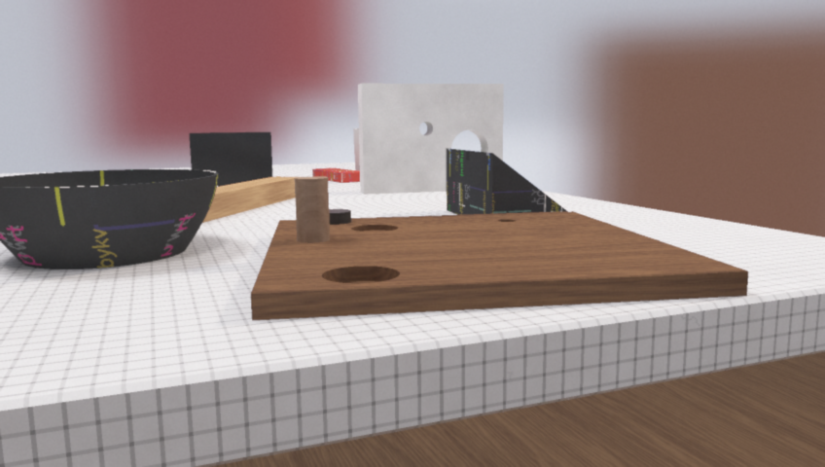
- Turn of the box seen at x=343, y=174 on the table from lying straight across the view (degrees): 60
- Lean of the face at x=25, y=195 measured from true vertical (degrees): 9
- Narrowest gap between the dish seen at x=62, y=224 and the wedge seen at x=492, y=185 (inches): 7.1
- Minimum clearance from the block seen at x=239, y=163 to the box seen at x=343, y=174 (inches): 2.8
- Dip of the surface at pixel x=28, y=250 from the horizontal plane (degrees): 57
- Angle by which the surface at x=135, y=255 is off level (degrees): 55
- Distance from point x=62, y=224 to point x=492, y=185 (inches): 10.4
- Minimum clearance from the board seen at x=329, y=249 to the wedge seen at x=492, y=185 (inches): 0.2
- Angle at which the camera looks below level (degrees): 9
